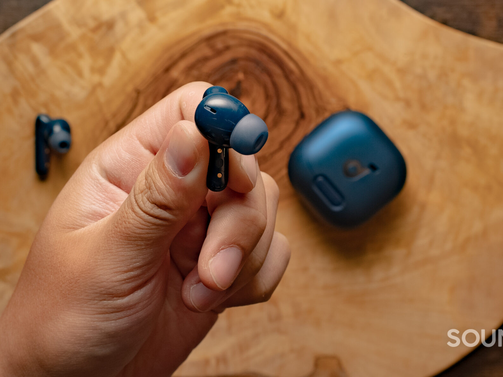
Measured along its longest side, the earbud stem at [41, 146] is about 1.2 inches.
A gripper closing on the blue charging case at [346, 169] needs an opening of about 2.0 inches.
